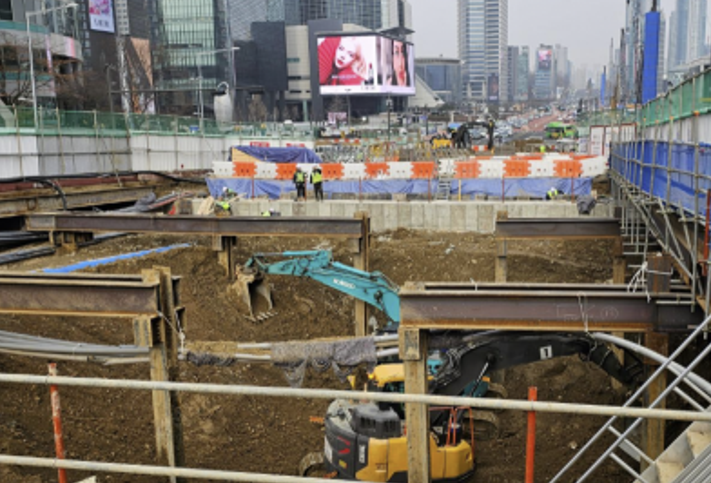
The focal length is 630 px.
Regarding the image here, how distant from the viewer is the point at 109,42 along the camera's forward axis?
76.9 meters

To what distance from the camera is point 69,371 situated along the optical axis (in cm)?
1258

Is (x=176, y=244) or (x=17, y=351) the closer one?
(x=17, y=351)

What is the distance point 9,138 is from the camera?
24.8 m

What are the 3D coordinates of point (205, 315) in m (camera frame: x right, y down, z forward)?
(-3.73, 1.83, 16.21)

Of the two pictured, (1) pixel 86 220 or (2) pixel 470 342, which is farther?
(1) pixel 86 220

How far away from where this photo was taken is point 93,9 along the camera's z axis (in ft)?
243

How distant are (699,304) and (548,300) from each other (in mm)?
1927

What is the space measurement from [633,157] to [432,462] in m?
12.3

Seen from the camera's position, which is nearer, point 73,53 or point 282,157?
point 282,157

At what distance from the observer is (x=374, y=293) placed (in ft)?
45.3

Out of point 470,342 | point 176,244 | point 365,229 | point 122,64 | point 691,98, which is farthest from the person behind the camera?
point 122,64

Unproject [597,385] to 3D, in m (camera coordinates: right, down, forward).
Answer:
(5.28, 3.13, 13.55)

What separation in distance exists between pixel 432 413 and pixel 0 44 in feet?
155

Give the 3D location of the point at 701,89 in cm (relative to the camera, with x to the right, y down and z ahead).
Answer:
(730, -320, 1273)

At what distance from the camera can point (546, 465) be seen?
11108mm

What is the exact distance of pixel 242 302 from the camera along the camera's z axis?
1671 centimetres

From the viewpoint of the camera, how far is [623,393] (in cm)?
1300

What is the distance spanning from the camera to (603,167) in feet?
99.6

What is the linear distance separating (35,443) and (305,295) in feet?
30.1

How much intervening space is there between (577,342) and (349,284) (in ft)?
19.6

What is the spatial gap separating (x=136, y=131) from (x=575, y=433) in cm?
2735

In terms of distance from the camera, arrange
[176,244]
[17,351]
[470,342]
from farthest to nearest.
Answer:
1. [176,244]
2. [17,351]
3. [470,342]
